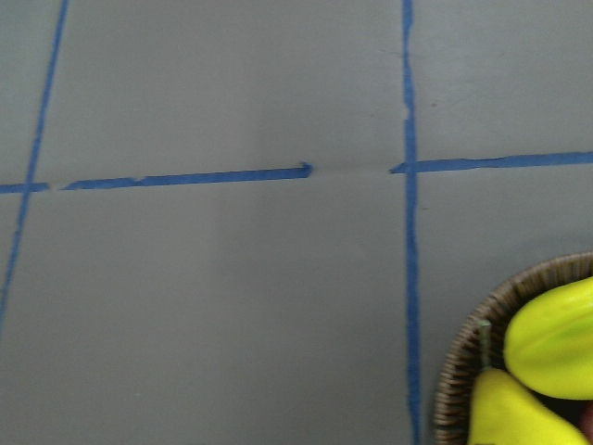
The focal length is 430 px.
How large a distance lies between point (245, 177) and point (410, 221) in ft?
0.517

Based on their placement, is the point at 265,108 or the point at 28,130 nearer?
the point at 265,108

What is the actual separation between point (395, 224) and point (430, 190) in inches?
1.65

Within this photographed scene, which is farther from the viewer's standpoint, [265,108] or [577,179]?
[265,108]

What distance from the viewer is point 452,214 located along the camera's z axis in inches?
14.00

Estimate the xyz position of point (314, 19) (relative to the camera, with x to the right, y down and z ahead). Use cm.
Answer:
(1.7, -20.3, 43.2)

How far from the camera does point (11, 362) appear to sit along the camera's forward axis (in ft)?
1.347

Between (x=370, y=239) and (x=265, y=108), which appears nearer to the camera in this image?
(x=370, y=239)

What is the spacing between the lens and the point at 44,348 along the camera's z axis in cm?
40.7

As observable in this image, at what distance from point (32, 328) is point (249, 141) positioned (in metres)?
0.278

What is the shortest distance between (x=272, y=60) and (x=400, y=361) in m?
0.306

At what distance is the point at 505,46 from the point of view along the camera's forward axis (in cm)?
38.2

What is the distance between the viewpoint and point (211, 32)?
457mm

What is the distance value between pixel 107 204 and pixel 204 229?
0.111 meters

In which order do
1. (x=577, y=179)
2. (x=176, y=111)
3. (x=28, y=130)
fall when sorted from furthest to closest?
(x=28, y=130)
(x=176, y=111)
(x=577, y=179)

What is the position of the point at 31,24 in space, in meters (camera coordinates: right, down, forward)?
(-0.325, -0.240, 0.520)

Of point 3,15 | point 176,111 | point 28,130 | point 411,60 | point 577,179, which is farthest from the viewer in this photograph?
point 3,15

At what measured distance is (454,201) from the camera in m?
0.358

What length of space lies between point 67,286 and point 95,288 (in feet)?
0.107

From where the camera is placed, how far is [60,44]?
501mm

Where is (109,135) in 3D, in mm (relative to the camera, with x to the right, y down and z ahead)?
(-198, -90, 452)

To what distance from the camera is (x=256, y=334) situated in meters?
0.367

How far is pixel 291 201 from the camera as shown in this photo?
1.278ft
